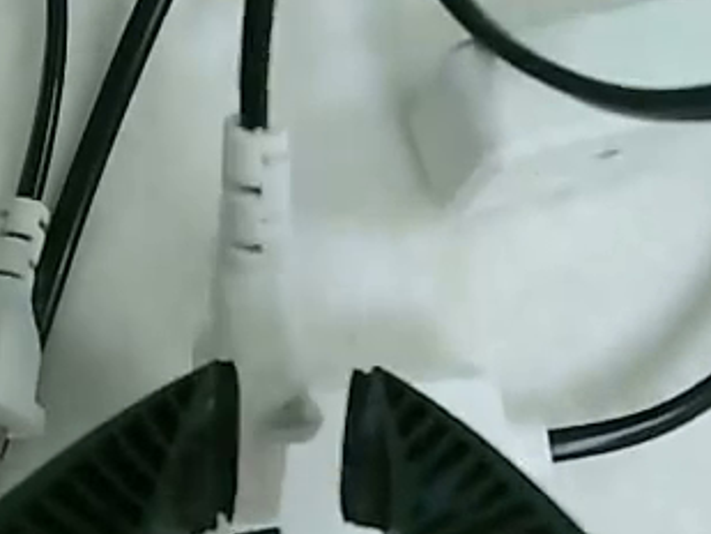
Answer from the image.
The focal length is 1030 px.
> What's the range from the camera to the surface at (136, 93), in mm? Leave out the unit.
176
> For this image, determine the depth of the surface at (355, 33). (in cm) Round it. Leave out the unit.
18
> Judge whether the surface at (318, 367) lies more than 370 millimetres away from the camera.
No.
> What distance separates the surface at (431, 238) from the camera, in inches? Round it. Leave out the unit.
7
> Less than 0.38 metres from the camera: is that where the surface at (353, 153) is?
Yes.
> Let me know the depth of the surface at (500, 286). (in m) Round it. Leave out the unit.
0.18
